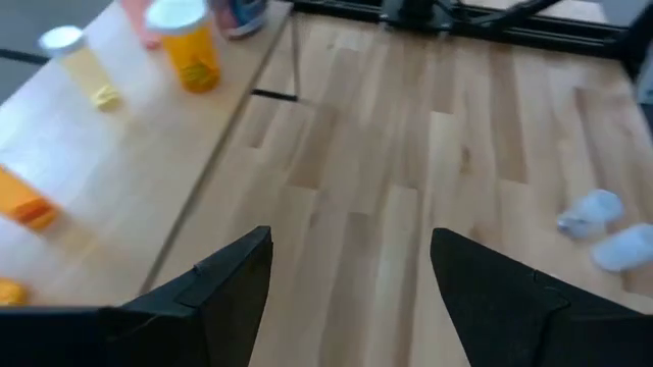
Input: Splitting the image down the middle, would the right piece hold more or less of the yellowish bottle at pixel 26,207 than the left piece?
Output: Less.
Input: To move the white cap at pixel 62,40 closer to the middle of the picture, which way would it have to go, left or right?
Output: Right.
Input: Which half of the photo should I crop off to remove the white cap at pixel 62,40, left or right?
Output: Left.
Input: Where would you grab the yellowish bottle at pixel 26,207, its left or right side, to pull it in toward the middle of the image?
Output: Right.
